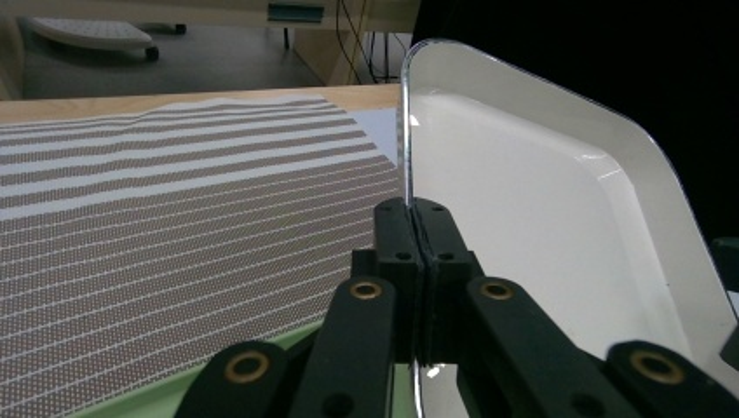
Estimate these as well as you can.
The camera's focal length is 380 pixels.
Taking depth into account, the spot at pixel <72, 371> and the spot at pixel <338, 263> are 16 cm apart.
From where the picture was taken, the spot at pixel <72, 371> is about 18 cm away.
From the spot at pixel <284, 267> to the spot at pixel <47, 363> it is 13 cm.
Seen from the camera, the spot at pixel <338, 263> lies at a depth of 27 cm.
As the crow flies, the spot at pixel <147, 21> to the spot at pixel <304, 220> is 122 cm.
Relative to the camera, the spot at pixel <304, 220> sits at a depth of 30 cm.
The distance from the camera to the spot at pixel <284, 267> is 26 cm.
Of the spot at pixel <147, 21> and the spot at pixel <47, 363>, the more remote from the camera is the spot at pixel <147, 21>.
